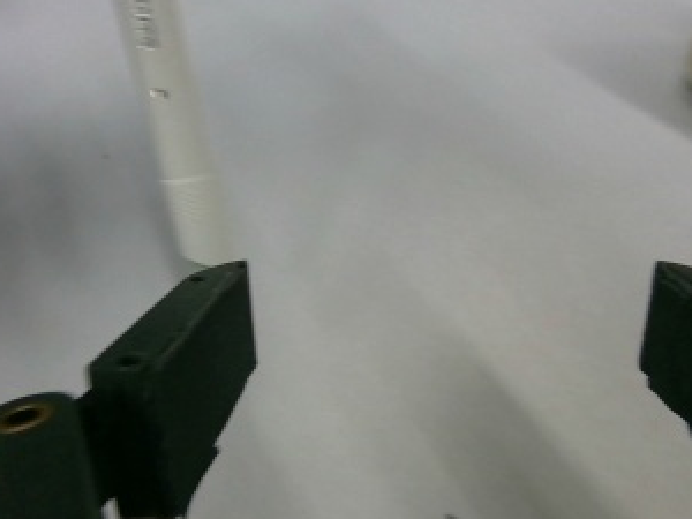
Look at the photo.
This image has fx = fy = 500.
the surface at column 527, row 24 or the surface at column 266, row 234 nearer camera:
surface at column 266, row 234
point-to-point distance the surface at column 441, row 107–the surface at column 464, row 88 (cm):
1.7
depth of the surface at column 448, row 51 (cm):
25.2
